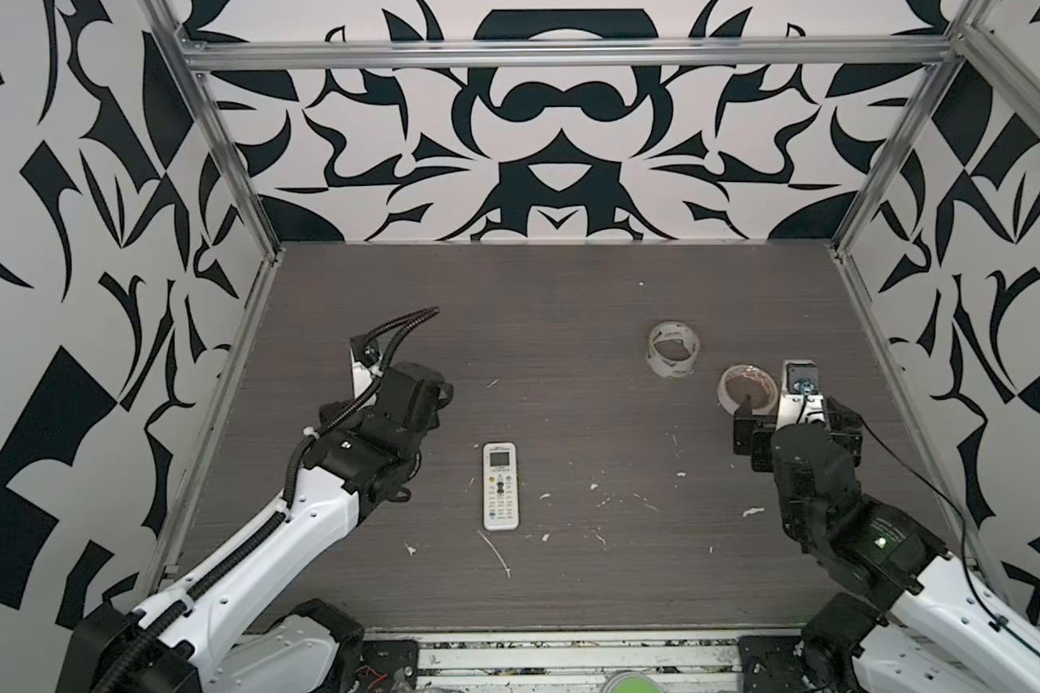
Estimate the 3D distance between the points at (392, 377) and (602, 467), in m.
0.43
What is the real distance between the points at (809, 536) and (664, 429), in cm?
37.4
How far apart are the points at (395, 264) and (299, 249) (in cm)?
20.7
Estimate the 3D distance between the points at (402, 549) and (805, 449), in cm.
56.7
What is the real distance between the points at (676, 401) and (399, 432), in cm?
54.3
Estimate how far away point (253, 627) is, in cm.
47.9
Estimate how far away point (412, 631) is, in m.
0.80
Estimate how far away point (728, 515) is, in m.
0.89
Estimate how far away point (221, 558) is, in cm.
46.8
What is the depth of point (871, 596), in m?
0.56
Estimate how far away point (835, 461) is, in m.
0.55
